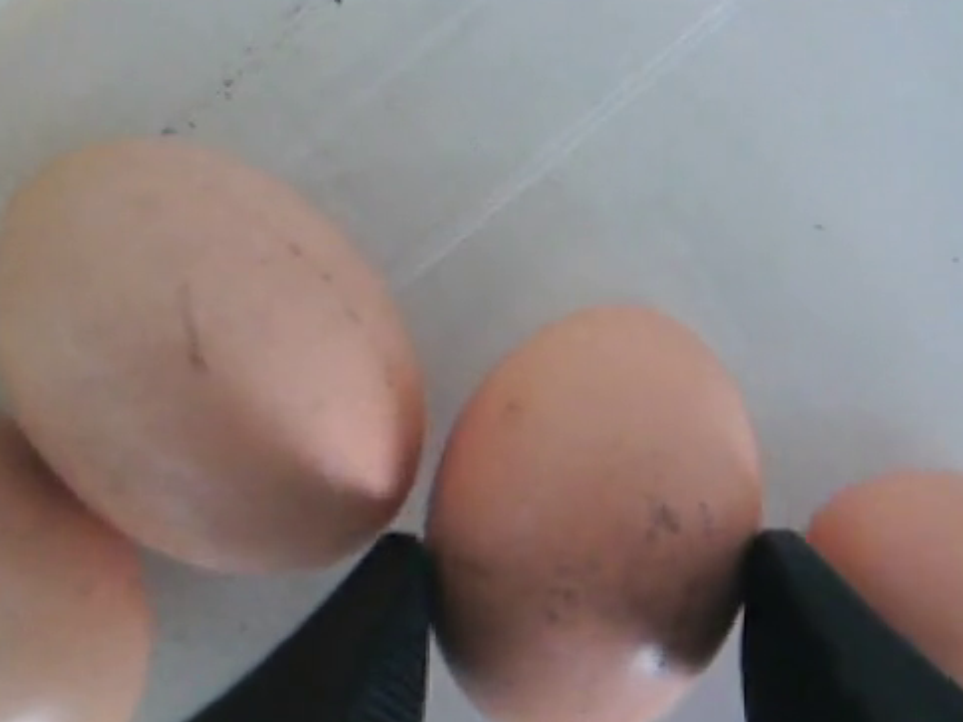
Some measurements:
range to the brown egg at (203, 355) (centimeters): 10.5
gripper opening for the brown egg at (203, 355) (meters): 0.057
